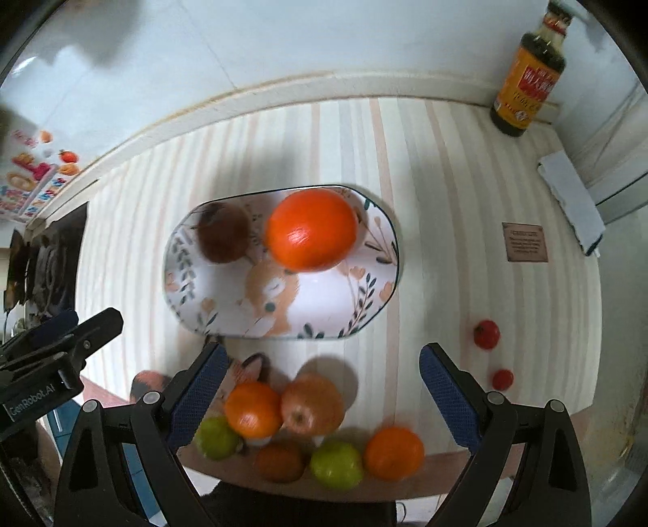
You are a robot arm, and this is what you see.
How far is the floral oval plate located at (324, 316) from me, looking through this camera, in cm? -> About 25.1 cm.
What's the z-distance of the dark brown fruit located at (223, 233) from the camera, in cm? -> About 22.8 cm.
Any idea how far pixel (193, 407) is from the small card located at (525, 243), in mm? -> About 352 mm.
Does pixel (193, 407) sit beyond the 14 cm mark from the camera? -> No.
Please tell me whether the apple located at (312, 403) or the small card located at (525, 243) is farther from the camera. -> The small card.
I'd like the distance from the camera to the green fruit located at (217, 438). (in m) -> About 0.222 m.
